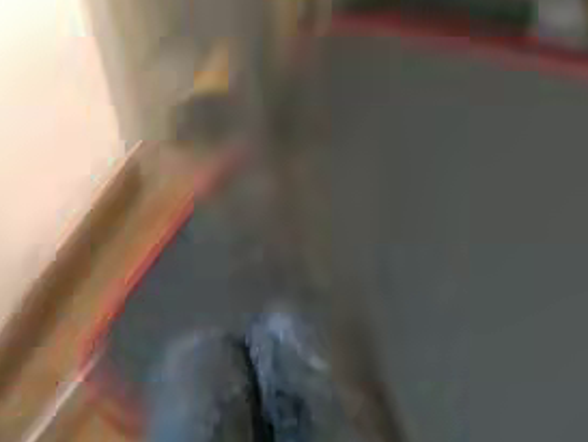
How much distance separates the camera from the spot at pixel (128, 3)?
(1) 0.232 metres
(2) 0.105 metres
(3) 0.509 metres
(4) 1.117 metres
4
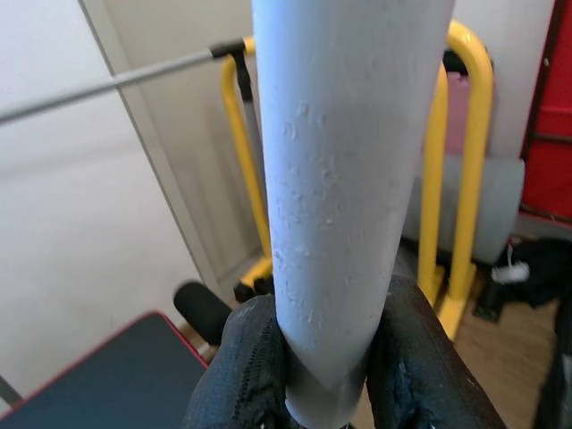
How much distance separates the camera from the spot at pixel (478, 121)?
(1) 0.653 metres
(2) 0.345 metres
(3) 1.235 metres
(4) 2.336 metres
1
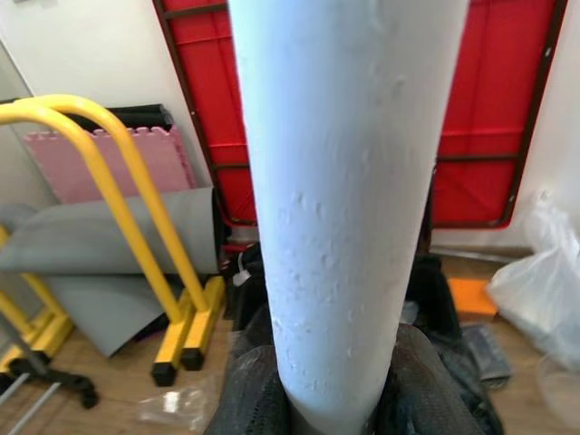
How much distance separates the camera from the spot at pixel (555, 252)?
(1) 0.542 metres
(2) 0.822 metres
2
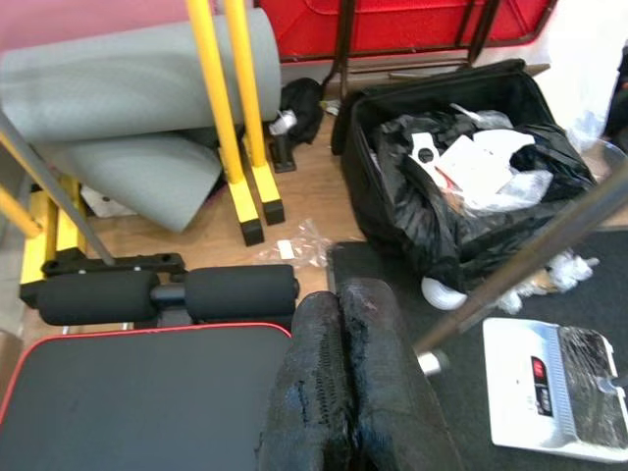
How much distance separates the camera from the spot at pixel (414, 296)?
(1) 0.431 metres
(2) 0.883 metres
2
